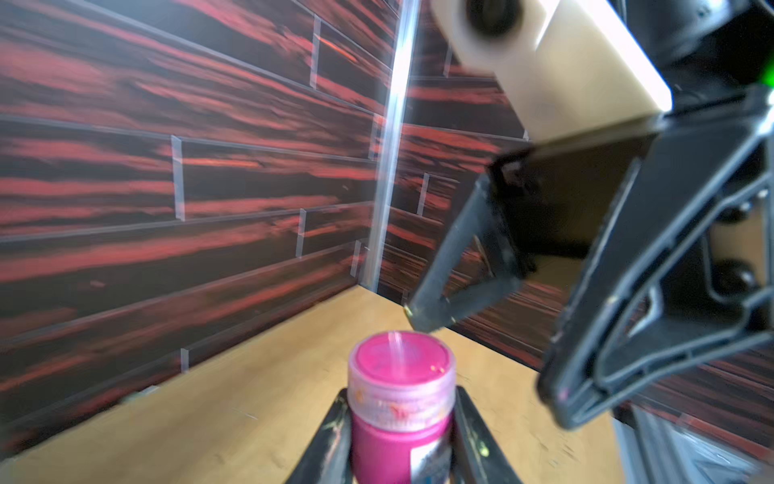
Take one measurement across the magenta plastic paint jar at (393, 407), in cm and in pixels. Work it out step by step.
Actual span ≈ 2.8 cm
Edges: (350, 407), (452, 407)
Span in the image = 452 - 350 = 102 px
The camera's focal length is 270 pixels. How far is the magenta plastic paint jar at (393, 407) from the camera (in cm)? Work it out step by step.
Depth = focal length * actual span / span in the image = 270 * 2.8 / 102 = 7.4 cm
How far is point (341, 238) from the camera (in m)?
0.740
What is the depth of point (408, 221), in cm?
79.0
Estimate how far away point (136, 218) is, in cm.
35.1
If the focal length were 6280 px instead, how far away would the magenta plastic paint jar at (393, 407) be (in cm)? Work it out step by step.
Depth = focal length * actual span / span in the image = 6280 * 2.8 / 102 = 172.4 cm
